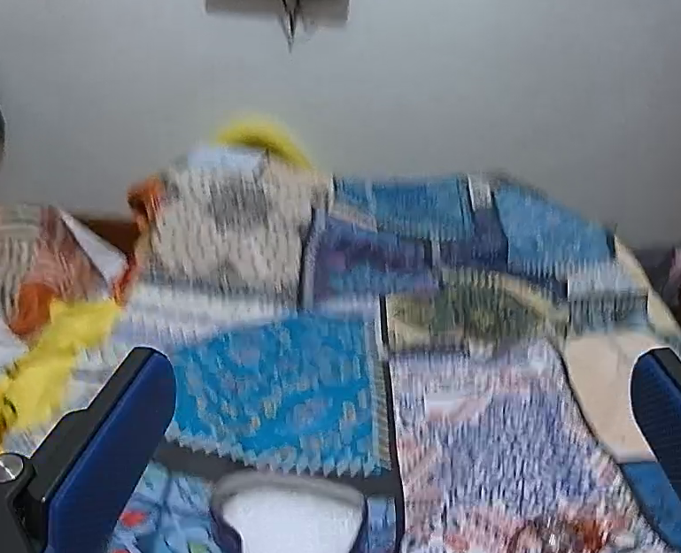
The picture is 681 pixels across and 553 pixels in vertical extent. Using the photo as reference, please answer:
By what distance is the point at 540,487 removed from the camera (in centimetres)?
33.1

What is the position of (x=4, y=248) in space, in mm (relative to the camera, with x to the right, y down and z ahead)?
(-690, -32, 963)

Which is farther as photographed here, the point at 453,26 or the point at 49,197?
the point at 49,197

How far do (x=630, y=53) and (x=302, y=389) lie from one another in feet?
5.446

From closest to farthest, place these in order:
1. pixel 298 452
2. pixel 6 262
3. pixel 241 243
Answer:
pixel 298 452, pixel 241 243, pixel 6 262

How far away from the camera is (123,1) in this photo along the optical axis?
1.362m

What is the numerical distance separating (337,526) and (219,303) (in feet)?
1.378

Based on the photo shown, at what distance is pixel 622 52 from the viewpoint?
4.956 feet

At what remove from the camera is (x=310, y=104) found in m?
1.553

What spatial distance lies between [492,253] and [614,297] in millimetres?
214

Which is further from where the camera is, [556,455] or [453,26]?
[453,26]

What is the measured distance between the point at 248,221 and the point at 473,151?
3.584 feet

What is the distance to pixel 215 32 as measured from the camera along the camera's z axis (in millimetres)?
1432

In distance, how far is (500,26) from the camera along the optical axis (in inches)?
57.64

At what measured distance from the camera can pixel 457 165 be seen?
5.481 feet

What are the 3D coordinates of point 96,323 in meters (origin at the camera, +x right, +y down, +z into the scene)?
(-0.309, 0.067, 0.642)

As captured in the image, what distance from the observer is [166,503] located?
1.115 feet

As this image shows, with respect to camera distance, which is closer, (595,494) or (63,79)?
(595,494)

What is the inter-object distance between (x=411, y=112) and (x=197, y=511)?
1.435 m

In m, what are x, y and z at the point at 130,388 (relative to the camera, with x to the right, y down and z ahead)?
(-0.041, 0.023, 0.101)

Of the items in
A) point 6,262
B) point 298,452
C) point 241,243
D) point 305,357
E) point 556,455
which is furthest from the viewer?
point 6,262

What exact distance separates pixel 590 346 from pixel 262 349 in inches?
13.29

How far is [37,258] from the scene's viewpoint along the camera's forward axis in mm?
970
